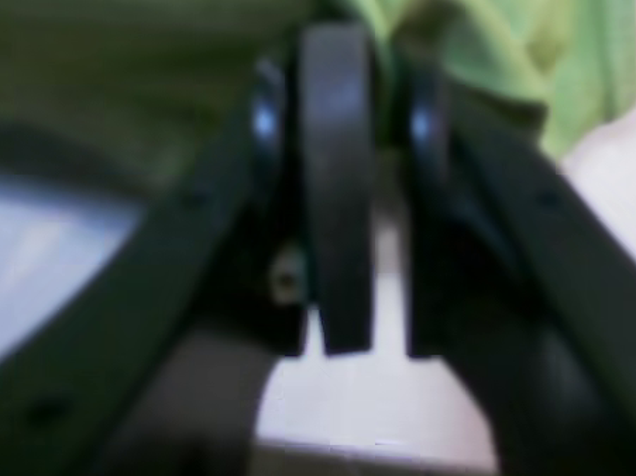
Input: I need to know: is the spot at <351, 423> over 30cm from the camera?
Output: Nope.
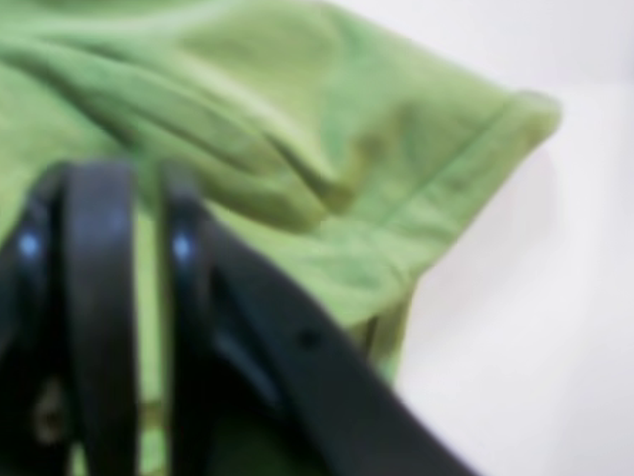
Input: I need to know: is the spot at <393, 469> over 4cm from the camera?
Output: Yep.
